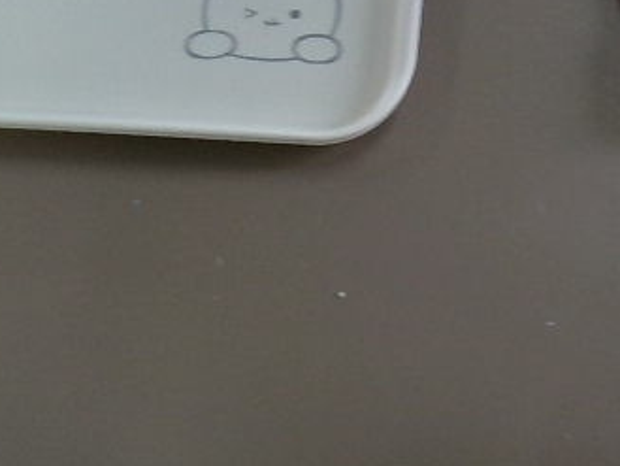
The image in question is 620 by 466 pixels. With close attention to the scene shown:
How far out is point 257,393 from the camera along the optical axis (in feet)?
1.012

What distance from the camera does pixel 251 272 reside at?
321 mm

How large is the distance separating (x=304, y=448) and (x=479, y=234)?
0.323 feet

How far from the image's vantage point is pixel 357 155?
32.8 centimetres

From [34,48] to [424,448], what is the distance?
0.709ft

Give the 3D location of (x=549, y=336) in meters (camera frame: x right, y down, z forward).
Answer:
(0.084, 0.036, 0.299)

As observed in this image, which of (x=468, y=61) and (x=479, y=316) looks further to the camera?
(x=468, y=61)

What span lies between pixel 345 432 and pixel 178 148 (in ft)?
0.410

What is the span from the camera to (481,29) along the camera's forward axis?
33.5 centimetres

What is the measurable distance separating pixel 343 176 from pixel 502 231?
0.204ft

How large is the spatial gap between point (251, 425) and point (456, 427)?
0.236ft

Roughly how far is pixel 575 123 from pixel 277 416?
0.153m

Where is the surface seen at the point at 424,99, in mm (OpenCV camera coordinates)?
(44, -51, 330)

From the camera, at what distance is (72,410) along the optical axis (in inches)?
12.45

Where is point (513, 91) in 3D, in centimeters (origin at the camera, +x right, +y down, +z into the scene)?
(7.7, -5.3, 32.6)

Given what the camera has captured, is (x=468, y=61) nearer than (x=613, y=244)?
No

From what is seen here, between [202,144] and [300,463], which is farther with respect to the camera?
[202,144]

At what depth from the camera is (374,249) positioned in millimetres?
317

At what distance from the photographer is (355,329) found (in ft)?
1.016

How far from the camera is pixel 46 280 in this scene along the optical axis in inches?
13.05

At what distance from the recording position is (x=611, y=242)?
0.305 m
